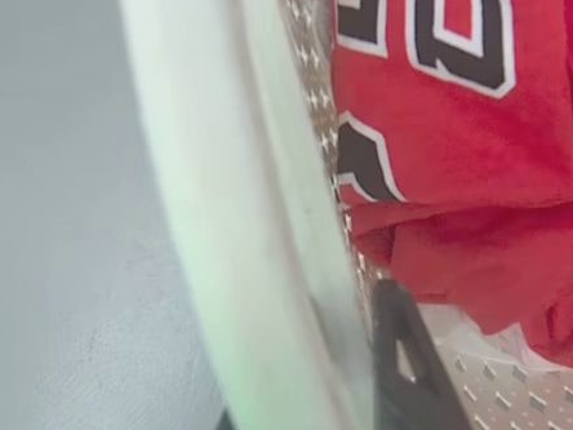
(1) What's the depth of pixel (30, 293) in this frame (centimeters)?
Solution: approx. 42.2 centimeters
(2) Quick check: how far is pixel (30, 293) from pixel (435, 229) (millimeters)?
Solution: approx. 305 millimeters
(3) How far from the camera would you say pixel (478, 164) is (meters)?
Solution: approx. 0.171 meters
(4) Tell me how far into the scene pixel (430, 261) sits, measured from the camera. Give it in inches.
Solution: approx. 8.2 inches
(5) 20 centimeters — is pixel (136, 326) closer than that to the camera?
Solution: no
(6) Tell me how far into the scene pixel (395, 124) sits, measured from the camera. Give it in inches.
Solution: approx. 7.0 inches
